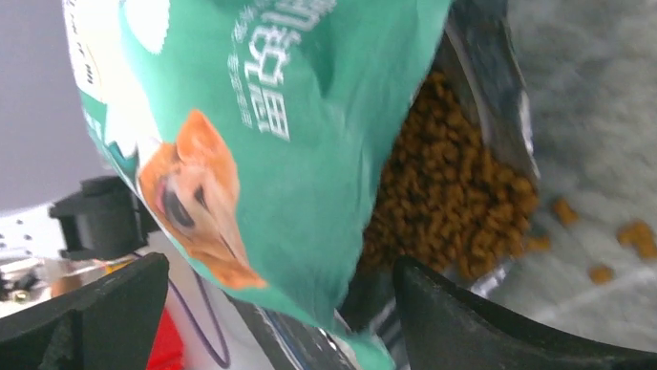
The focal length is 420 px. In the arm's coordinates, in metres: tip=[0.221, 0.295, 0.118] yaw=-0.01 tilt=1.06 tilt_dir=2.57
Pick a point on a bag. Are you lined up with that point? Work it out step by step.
Bag: at (249, 80)
Where the gripper would land if lowered vertically: (301, 255)
Error right in the image: about -0.028 m
Error up in the image: about 0.061 m
Image right, in the arm's axes = (cos(yaw), sin(yaw)) = (cos(-0.01), sin(-0.01)) = (1.000, -0.010)
Image up, in the arm's axes = (-sin(yaw), cos(yaw)) = (0.010, 1.000)
Move = error right * image right + error up * image up = -0.028 * (1.000, -0.010) + 0.061 * (0.010, 1.000) = (-0.027, 0.061) m
New position = tip + move = (0.221, 0.295) + (-0.027, 0.061) = (0.194, 0.356) m
Length of the move = sqrt((-0.027)^2 + 0.061^2) = 0.067 m
Lined up (within 0.02 m)? 0.067 >= 0.02, so no
